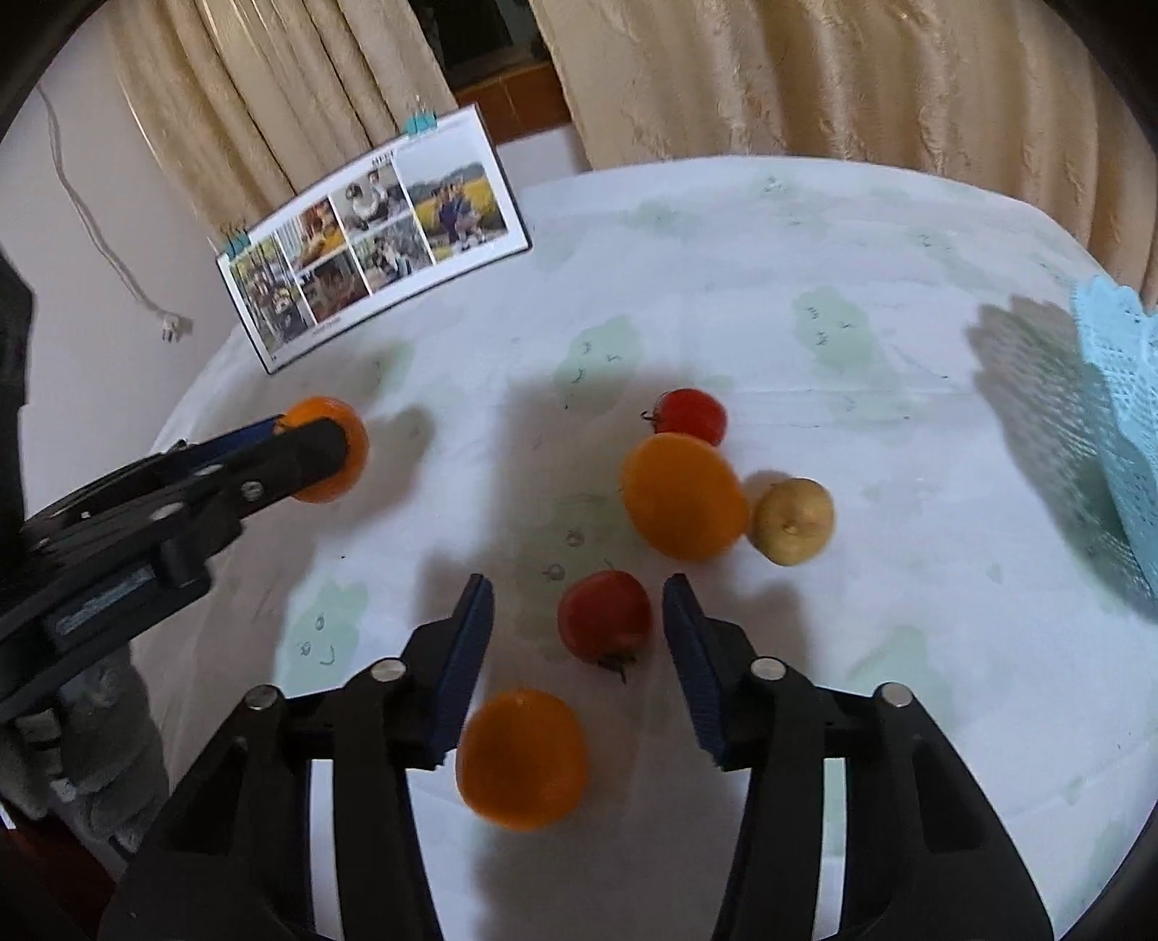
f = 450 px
How far from the red tomato at x=605, y=612 is the yellowish fruit at x=794, y=520, in metres?
0.06 m
What gripper opening do I need for the red tomato at x=605, y=612, in metres?
0.03 m
From this vantage point, how far off is the yellowish fruit at x=794, y=520, in metres?
0.12 m
From where this photo was taken, how far away is the red tomato at x=605, y=612, in metres?
0.12 m
